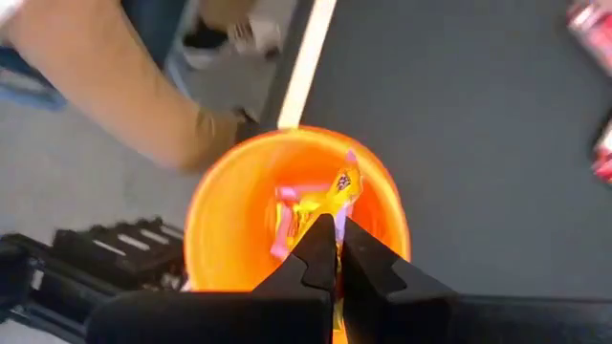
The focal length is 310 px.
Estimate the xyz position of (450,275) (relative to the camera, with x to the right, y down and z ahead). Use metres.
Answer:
(0.131, 0.095, 0.285)

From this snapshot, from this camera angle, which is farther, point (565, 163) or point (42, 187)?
point (42, 187)

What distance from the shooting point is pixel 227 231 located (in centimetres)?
23.7

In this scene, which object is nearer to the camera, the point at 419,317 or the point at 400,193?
the point at 419,317

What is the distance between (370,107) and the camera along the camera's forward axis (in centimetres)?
30.4

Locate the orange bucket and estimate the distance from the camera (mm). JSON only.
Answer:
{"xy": [220, 220], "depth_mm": 229}

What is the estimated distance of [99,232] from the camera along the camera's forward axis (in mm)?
408

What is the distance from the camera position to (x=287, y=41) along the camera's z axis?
12.76 inches

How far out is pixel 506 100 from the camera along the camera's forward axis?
0.28 m

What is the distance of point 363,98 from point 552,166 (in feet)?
0.58

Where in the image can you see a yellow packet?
(341, 187)

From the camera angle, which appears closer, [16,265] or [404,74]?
[404,74]

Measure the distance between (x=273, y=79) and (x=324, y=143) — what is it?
0.16 metres

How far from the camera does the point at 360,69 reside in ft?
1.01

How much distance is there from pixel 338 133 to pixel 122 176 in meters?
1.10

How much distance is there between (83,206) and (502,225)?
4.533ft

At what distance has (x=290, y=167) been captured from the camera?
255 mm

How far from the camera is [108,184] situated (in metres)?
1.16

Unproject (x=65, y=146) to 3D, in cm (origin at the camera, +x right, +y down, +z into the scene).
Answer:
(-95.3, -10.1, 119.9)
